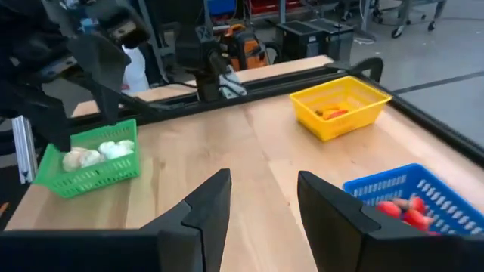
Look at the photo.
To spot the whitish garlic bulb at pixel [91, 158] near the beginning of an edge-to-edge sweep of the photo, should the sweep begin at the right or left edge?
Answer: Left
To push the whitish garlic bulb off the nearer of the photo's left and right edges, which side of it do I poke, right or left?
Answer: Right
Using clock directions with 12 straight ahead, is the blue basket at pixel [407, 181] nearer 9 o'clock or 3 o'clock for someone behind the camera facing the same way?
Answer: 3 o'clock
